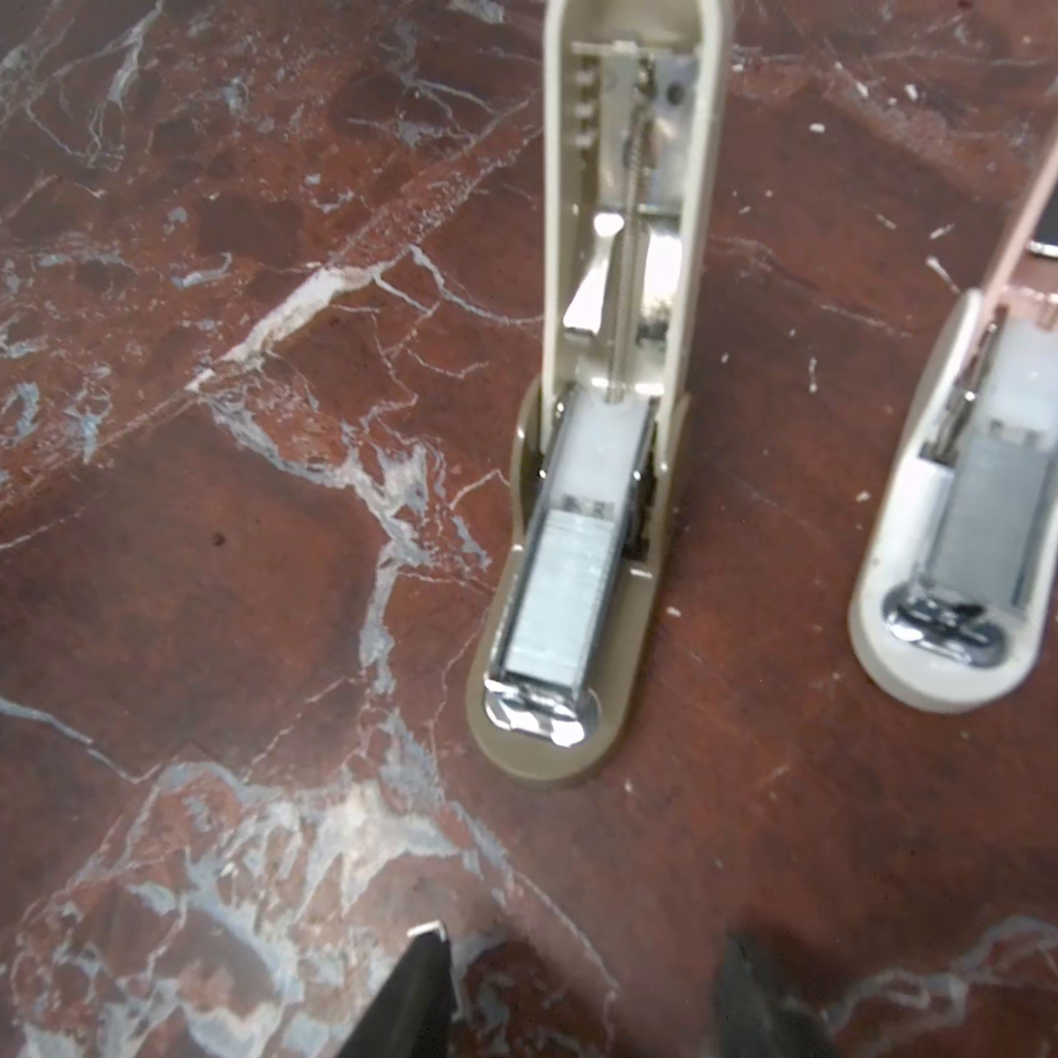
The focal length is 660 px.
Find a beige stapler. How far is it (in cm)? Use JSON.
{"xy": [634, 58], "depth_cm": 8.1}
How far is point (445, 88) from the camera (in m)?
0.186
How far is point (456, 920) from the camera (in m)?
0.105
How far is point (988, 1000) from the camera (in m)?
0.094
